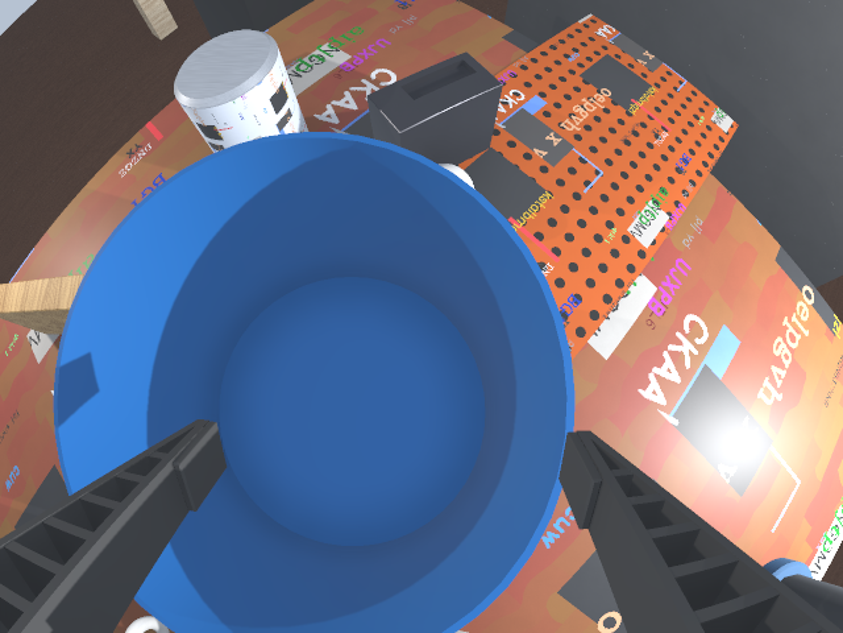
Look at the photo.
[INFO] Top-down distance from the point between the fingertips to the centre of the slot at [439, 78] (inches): 8.8
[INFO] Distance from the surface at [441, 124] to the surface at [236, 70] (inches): 5.3
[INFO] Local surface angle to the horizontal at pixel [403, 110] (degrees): 0
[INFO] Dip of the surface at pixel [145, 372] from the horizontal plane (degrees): 88
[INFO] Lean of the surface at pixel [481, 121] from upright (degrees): 0
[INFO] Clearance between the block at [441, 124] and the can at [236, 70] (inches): 2.2
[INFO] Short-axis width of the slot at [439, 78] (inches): 0.6
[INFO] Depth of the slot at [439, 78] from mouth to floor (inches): 0.2
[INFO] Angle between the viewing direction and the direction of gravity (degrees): 15
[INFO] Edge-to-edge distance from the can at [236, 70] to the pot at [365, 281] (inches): 3.2
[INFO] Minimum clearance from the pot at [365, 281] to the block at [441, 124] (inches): 2.5
